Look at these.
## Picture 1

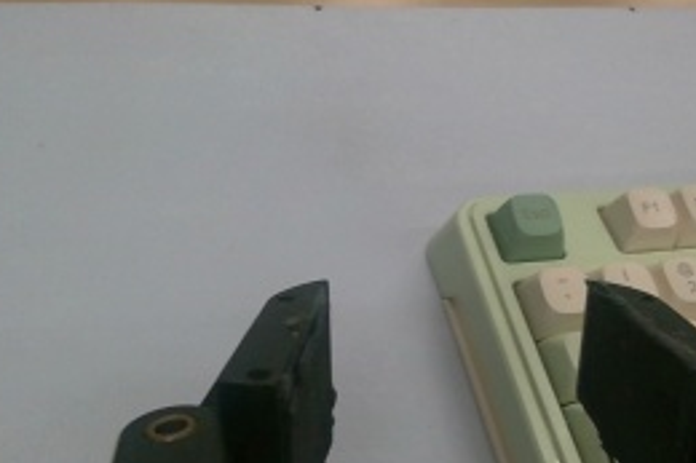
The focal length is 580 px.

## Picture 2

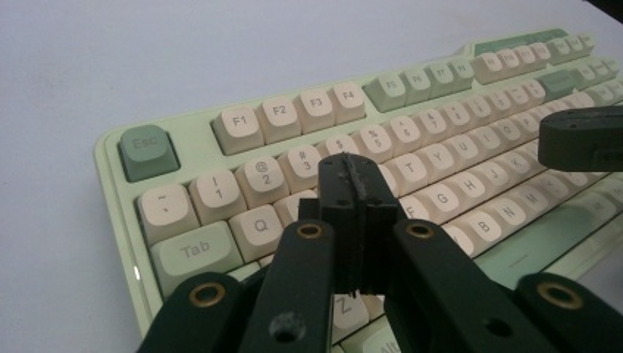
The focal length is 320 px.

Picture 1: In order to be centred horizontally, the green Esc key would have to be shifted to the left.
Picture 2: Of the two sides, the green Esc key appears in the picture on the left.
